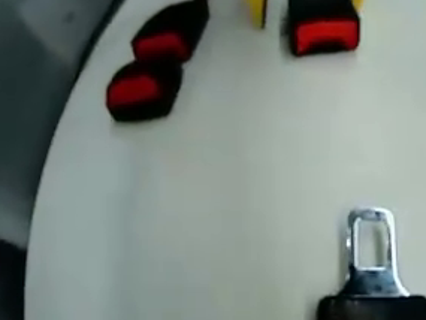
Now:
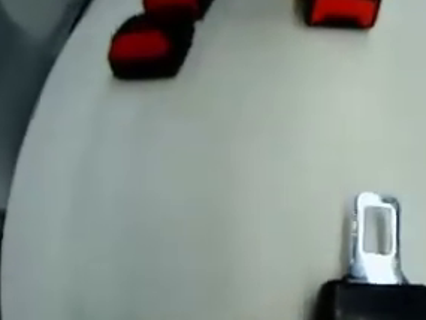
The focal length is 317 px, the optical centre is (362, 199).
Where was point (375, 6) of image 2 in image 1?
[356, 26]
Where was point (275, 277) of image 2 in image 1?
[277, 296]
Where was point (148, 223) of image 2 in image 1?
[156, 254]
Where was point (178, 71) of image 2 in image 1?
[171, 109]
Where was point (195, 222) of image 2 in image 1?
[198, 249]
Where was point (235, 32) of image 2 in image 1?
[224, 67]
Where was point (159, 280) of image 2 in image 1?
[168, 307]
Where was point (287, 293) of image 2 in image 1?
[290, 311]
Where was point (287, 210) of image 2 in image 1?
[284, 230]
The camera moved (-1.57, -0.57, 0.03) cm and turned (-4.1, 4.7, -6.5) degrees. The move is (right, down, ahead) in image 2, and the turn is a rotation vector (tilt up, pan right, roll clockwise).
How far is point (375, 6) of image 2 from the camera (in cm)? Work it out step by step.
Match in image 1: (356, 26)
Lens distortion: too large to triangulate
Depth by eye: about 18.3 cm
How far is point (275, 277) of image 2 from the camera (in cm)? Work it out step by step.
Match in image 1: (277, 296)
Lens distortion: too large to triangulate
Depth by eye: about 13.7 cm
